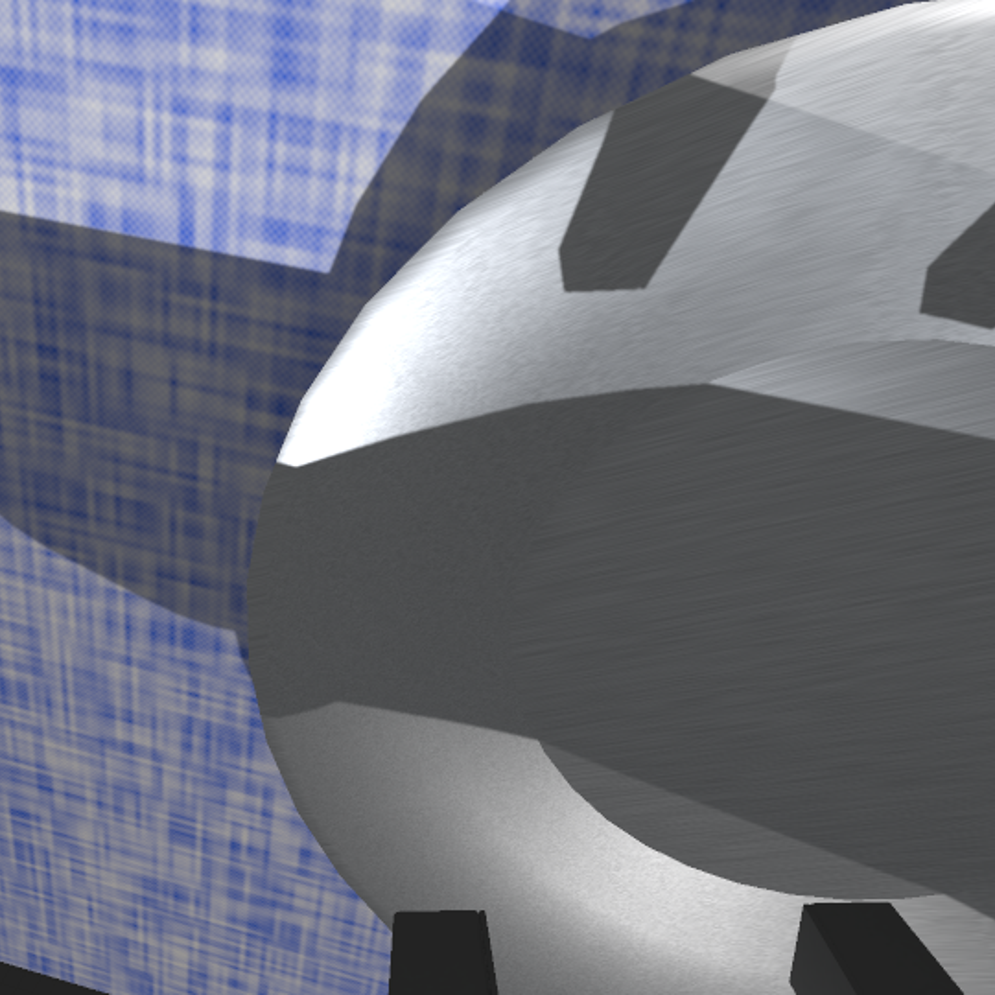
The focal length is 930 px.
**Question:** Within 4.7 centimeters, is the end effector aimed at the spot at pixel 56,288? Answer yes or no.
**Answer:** no

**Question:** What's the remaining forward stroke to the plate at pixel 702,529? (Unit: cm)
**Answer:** 5.6 centimeters

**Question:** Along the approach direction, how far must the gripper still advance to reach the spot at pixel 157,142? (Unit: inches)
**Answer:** 2.8 inches

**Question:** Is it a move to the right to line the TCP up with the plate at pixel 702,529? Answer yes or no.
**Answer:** yes

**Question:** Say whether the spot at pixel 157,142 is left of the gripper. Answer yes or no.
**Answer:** yes

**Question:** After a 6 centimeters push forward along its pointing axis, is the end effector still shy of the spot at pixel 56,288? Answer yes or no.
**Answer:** yes

